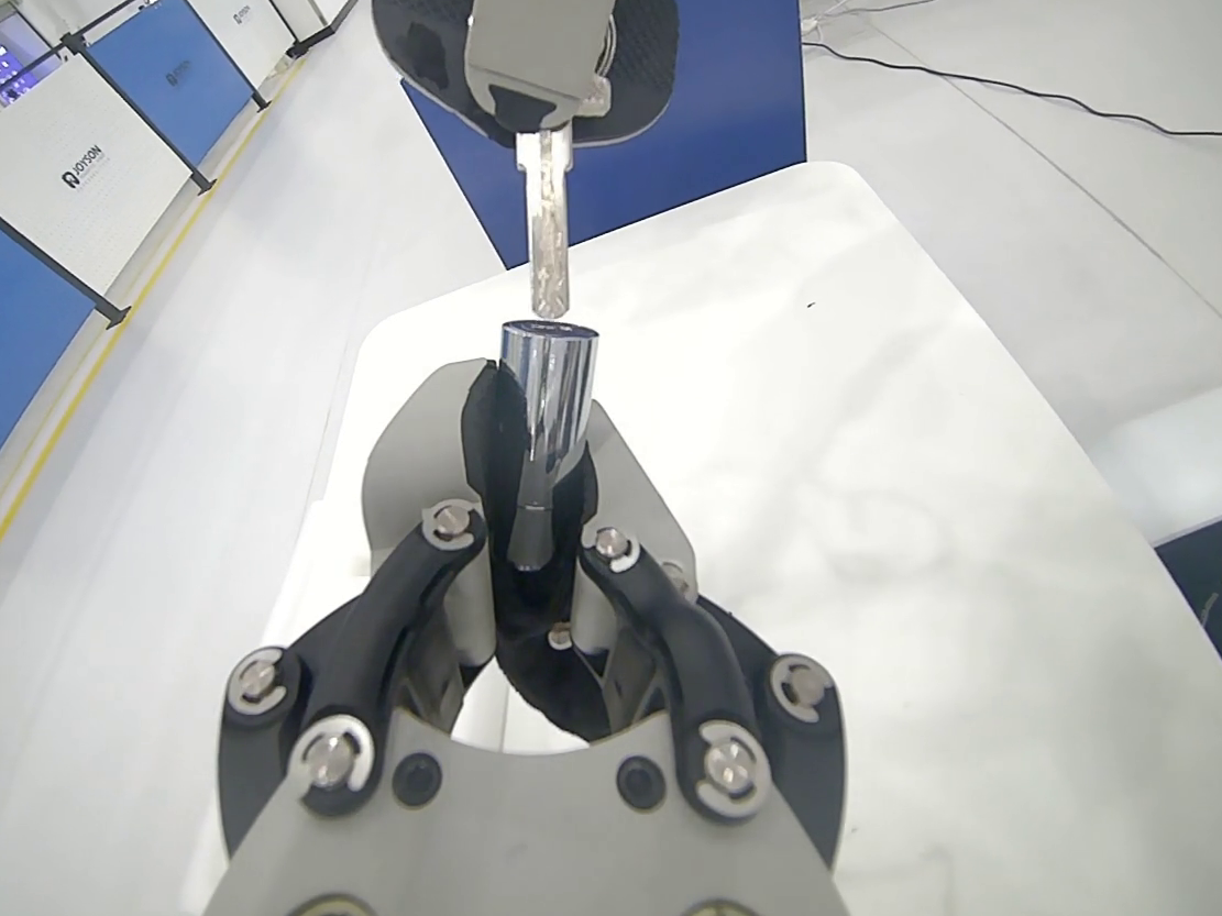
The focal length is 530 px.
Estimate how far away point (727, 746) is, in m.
0.060
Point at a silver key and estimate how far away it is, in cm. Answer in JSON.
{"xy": [546, 153], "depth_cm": 9.6}
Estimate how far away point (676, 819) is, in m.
0.056
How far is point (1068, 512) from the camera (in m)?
0.288
